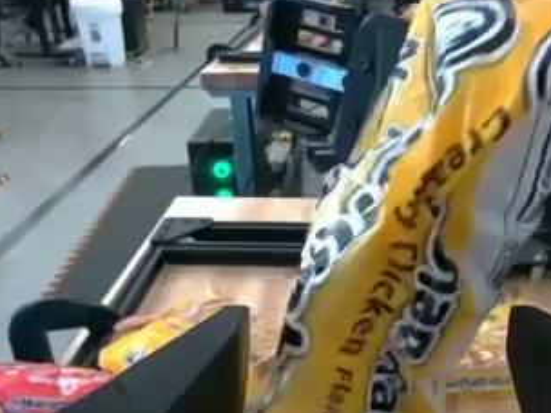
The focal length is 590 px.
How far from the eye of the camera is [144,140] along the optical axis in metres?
3.969

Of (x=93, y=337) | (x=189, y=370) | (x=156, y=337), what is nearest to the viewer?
(x=189, y=370)

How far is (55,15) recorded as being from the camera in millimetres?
5861

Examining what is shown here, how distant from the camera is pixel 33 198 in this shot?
321.3 cm

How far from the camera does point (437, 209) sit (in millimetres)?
88

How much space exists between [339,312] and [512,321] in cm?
3.5

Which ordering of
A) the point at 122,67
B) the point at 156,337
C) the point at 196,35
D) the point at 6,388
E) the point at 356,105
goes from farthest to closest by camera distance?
the point at 196,35 → the point at 122,67 → the point at 156,337 → the point at 6,388 → the point at 356,105

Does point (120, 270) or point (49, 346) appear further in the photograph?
point (120, 270)

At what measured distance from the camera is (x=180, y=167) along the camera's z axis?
11.515ft

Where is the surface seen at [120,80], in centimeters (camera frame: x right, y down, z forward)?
(-135.2, -110.7, 539.7)

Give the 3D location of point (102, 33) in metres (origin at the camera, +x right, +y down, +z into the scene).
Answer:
(-1.566, -1.579, 5.620)

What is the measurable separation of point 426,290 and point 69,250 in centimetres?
272.7

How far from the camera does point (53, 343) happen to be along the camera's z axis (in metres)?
0.570

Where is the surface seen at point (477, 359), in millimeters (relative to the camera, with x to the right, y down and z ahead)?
(165, 125, 460)

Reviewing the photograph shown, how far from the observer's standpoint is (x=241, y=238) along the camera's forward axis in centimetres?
73.0

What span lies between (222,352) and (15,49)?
21.688 ft

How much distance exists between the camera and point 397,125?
0.090m

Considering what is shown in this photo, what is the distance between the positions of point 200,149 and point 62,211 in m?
1.179

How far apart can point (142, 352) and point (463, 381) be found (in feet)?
0.841

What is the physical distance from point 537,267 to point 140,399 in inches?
24.70

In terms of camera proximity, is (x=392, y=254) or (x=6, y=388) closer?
(x=392, y=254)

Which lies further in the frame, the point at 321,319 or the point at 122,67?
the point at 122,67

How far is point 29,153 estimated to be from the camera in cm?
386.4
